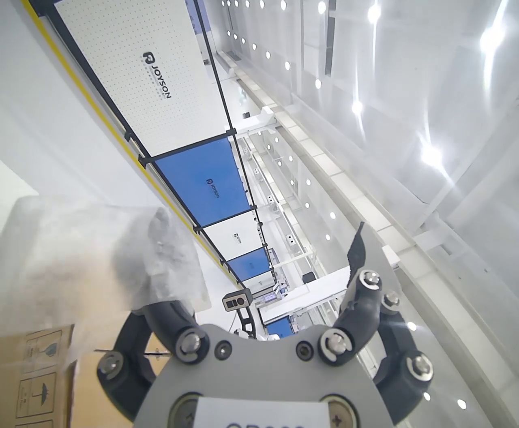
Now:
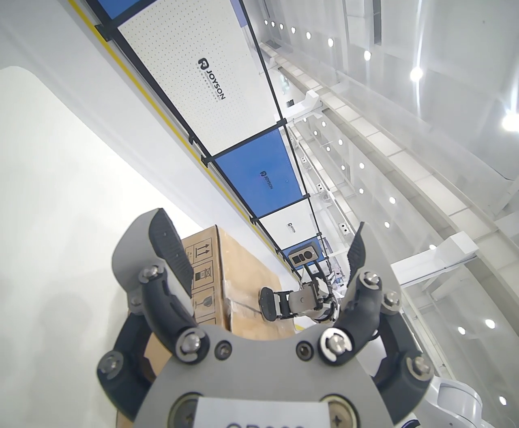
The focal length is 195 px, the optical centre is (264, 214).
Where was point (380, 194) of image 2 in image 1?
[323, 209]
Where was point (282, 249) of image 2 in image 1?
[227, 260]
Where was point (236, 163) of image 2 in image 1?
[179, 167]
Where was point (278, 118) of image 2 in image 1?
[228, 127]
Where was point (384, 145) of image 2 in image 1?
[328, 166]
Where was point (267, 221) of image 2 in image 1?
[212, 231]
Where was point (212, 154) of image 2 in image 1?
[152, 154]
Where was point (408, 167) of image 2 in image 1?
[346, 187]
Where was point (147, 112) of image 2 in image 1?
[74, 99]
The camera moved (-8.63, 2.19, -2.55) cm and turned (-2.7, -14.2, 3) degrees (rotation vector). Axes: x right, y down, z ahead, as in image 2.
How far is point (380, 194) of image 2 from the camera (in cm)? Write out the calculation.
Match in image 1: (323, 209)
Lens distortion: small
With the camera's turn undone = (323, 209) rotated by (2.7, 14.2, -3) degrees = (381, 194)
Parallax in x = 381 - 380 = 1 px, too small to triangulate
Depth by eye: about 627.4 cm
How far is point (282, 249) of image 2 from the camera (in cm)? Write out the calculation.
Match in image 1: (227, 260)
Lens distortion: small
With the camera's turn undone = (227, 260) rotated by (2.7, 14.2, -3) degrees = (278, 250)
Parallax in x = 278 - 282 = -4 px, too small to triangulate
Depth by eye: about 430.4 cm
